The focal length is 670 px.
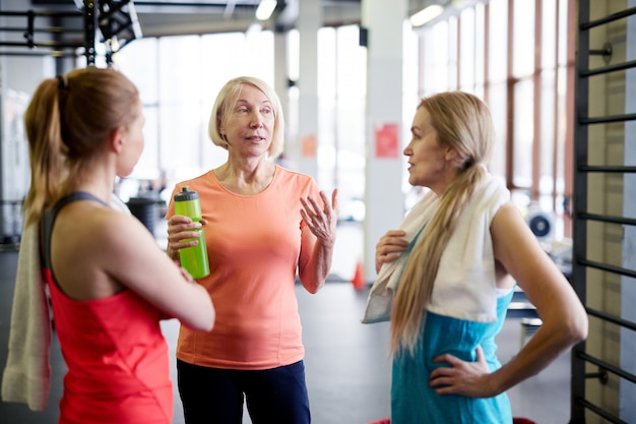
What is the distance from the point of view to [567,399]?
3.79 meters

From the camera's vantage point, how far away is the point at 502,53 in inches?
411

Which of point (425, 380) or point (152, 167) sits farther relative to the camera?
point (152, 167)

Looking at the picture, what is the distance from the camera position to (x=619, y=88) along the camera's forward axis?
2.86 meters

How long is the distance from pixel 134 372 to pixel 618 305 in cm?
236

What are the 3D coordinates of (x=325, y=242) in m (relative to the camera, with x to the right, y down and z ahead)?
(0.02, 0.08, 1.83)

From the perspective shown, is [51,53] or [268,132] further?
[51,53]

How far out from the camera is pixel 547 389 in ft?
12.9

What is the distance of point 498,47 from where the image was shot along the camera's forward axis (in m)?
10.6

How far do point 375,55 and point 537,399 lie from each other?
4.21m

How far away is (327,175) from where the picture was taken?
14852mm

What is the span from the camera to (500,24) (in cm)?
1042

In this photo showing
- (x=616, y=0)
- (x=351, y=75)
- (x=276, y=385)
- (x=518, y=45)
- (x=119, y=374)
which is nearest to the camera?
(x=119, y=374)

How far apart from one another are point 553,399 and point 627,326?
1.35 metres

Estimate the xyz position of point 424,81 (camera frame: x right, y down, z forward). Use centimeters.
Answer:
(220, -269, 1377)

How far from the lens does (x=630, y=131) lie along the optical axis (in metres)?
2.80

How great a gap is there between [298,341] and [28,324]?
2.43 feet

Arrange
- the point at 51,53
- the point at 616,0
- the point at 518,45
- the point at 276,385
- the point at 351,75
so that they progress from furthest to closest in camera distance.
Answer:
1. the point at 351,75
2. the point at 518,45
3. the point at 51,53
4. the point at 616,0
5. the point at 276,385

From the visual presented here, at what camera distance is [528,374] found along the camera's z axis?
1.27m

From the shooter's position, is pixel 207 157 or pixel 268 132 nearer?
pixel 268 132

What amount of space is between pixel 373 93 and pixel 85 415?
19.7 feet

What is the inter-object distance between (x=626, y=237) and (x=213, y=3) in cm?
1167

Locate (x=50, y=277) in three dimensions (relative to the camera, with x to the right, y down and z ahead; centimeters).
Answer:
(-50, 12, 124)
